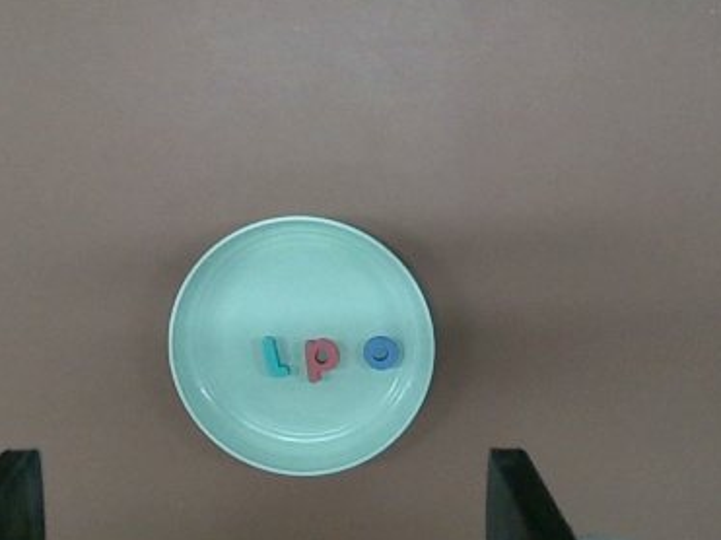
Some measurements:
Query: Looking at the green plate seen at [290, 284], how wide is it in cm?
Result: 19.7 centimeters
